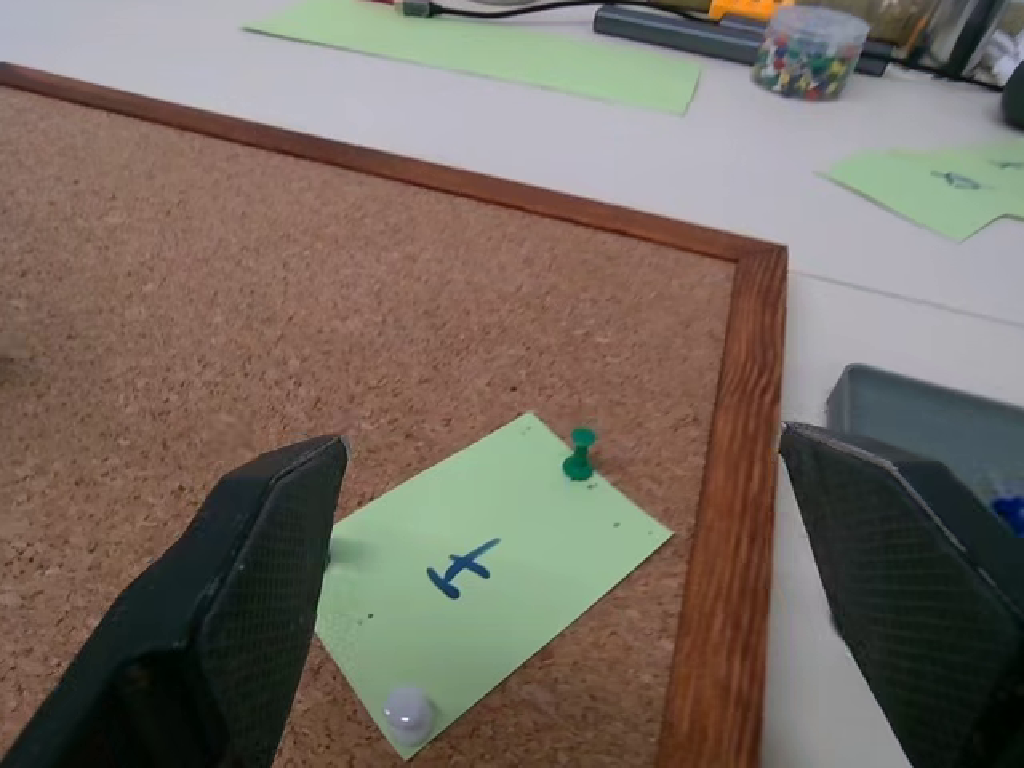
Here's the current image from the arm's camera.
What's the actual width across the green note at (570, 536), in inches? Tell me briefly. It measures about 2.6in.
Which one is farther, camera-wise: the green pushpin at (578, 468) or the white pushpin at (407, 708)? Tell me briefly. The more distant is the green pushpin.
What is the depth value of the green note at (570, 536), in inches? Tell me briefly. The depth is 5.6in.
